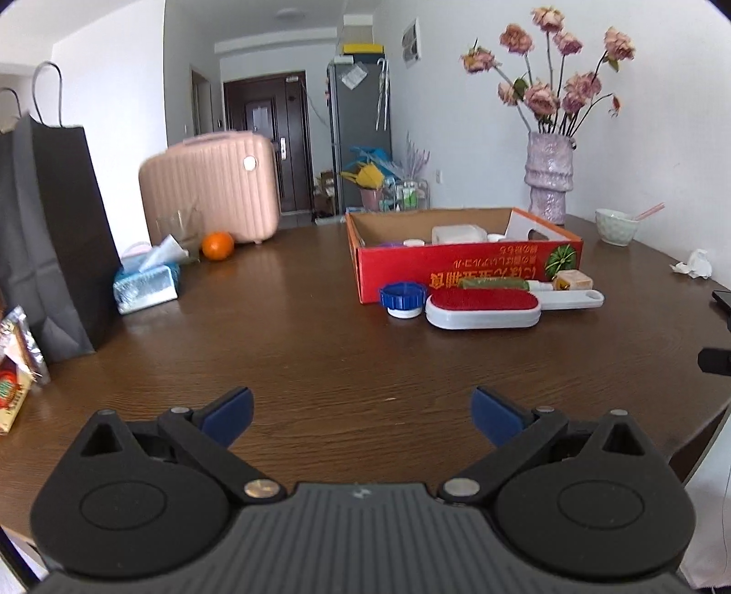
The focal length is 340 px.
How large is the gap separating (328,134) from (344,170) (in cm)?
184.1

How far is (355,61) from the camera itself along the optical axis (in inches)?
104.42

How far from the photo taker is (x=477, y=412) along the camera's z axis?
125 mm

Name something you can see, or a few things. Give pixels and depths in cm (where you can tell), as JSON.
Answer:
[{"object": "red cardboard box", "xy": [457, 267], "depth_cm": 40.9}, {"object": "brown table", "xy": [297, 357], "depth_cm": 32.9}, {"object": "black paper bag", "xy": [50, 238]}, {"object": "blue-lidded cap", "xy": [403, 298], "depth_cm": 36.7}, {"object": "green stick", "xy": [494, 283], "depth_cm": 39.3}, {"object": "tan block", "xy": [574, 280], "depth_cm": 38.2}]

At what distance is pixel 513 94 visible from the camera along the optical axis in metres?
0.64

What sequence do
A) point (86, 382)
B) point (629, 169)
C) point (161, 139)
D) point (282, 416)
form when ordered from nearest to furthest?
1. point (282, 416)
2. point (86, 382)
3. point (629, 169)
4. point (161, 139)

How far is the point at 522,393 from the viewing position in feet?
0.85

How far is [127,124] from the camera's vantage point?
2.06 metres

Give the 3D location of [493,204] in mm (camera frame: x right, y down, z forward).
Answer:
(617, -480, 1496)

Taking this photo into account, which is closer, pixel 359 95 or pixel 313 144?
pixel 359 95

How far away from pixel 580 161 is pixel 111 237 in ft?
4.03

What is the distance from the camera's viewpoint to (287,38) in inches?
135.78

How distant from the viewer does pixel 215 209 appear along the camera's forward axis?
2.119 feet

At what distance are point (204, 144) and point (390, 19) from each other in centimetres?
285.6

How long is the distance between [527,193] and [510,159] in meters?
0.20

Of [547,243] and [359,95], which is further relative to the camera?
[359,95]

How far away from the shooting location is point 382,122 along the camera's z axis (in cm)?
294.3

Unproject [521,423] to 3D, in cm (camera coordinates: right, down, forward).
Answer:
(4.9, 3.7, 9.3)
